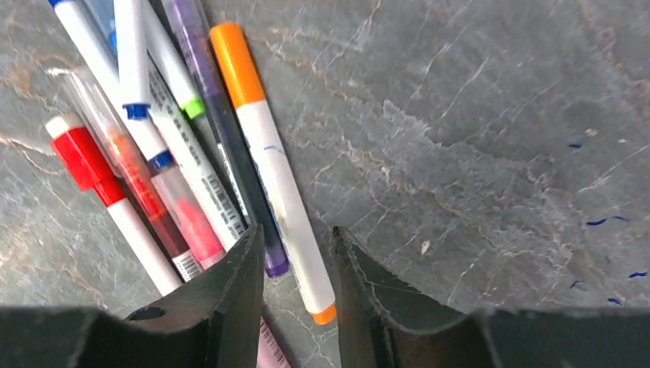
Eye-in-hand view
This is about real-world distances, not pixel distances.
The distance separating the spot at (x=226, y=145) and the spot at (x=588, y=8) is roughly 0.14 meters.
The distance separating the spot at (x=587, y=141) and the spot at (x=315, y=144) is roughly 0.10 meters.
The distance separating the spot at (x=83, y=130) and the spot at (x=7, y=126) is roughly 0.04 meters.
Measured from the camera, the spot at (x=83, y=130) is 0.16 meters away.
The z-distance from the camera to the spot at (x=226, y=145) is 0.16 meters.
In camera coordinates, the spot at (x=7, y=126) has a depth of 0.17 meters.
